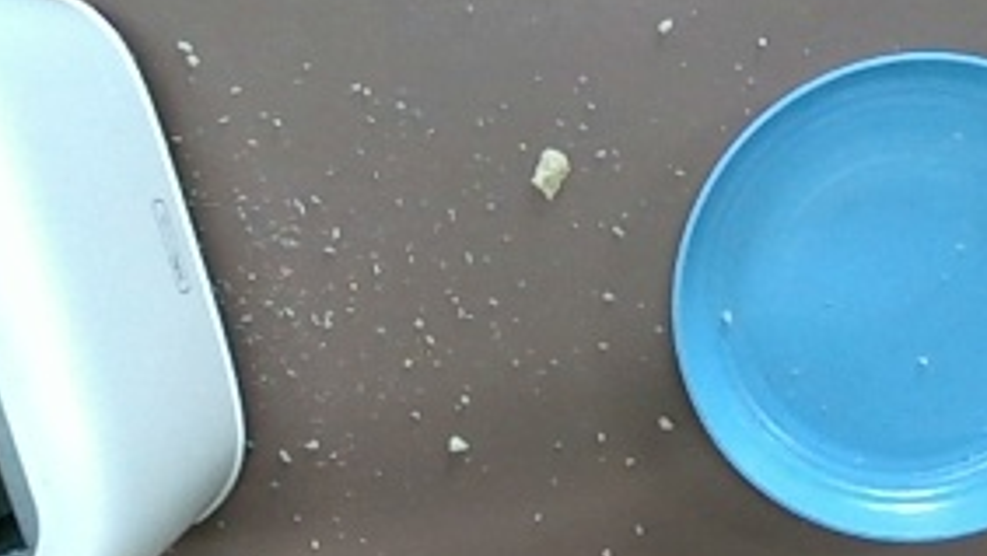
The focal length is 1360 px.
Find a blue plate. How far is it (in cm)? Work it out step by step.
Location: (918, 267)
Opposite edges: (918, 54), (918, 540)
Span in pixels = 540 - 54 = 486 px
Physical span ≈ 19.8 cm
Depth = focal length × physical span / span in pixels = 1360 × 19.8 / 486 = 55.4 cm
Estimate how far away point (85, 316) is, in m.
0.43
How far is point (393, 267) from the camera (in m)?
0.56
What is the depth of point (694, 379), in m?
0.55
